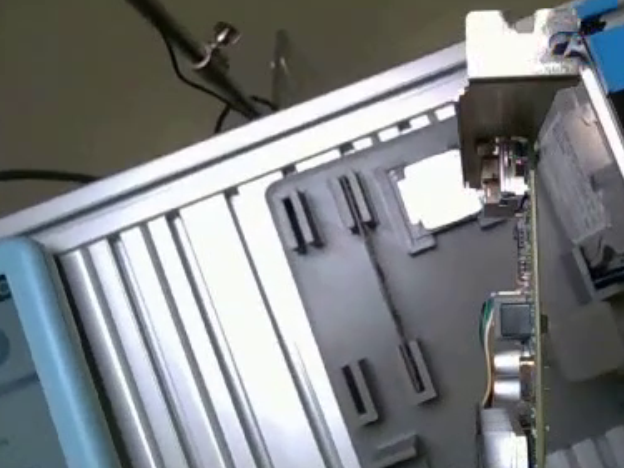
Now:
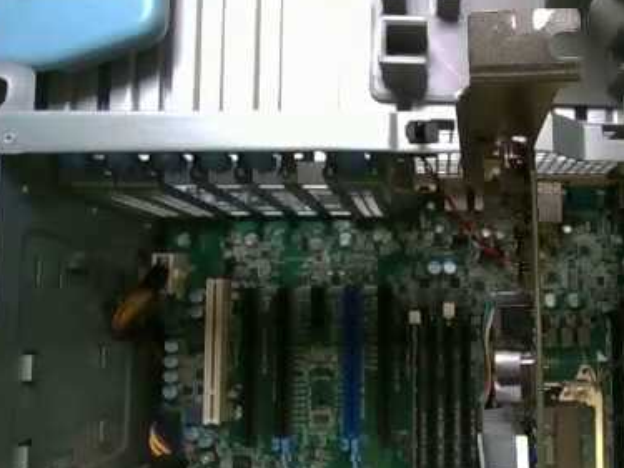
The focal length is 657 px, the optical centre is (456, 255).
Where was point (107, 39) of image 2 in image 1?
out of view
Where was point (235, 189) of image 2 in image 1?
out of view
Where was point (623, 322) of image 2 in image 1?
out of view
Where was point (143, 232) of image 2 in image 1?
out of view
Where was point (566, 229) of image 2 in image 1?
out of view
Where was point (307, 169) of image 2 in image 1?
out of view
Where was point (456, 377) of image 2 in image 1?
out of view
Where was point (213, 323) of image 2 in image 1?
out of view
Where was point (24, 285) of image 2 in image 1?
out of view
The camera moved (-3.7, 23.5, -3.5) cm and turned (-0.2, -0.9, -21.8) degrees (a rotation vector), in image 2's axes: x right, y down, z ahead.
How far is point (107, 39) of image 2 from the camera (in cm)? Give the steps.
Same point in image 1: out of view, so can't triangulate
Estimated depth: about 39.4 cm
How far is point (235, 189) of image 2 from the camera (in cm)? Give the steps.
Same point in image 1: out of view, so can't triangulate
Estimated depth: about 32.7 cm
